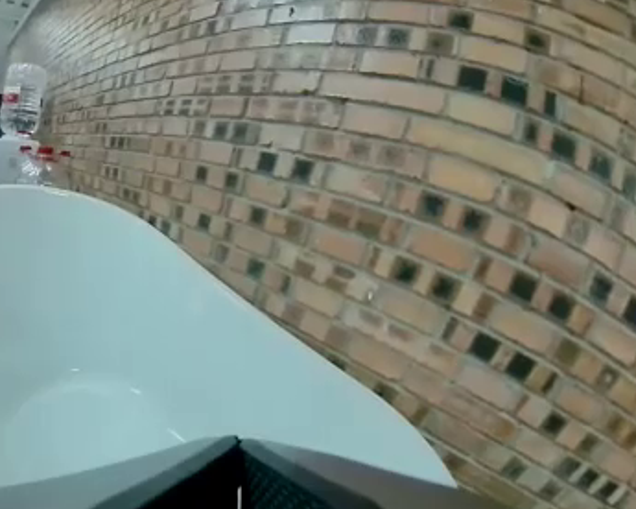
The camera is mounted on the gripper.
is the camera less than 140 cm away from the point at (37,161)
Yes.
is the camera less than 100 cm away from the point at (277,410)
Yes.
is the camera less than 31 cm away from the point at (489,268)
No.
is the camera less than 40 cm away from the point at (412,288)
No.
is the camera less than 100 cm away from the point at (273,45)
Yes.
